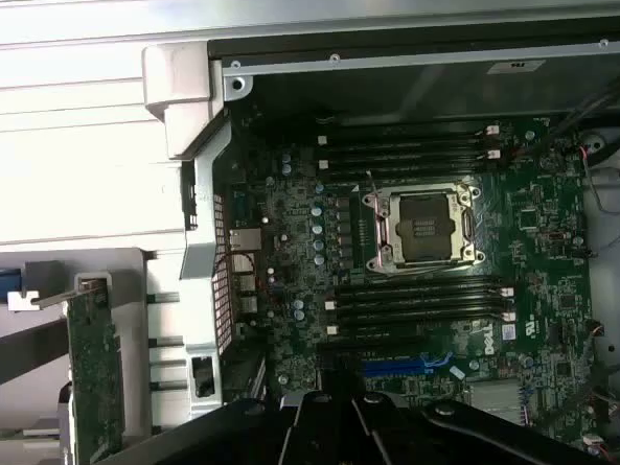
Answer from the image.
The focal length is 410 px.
the surface at (402,378)/the surface at (250,86) farther from lens = surface at (402,378)
depth of the surface at (388,149) (mm) = 353
the surface at (478,321) depth (mm) = 353
the surface at (459,21)–the surface at (402,378) distance (mm) = 321
range the surface at (388,149) to the surface at (478,321) (mm) = 167
range to the surface at (130,142) (mm) = 374
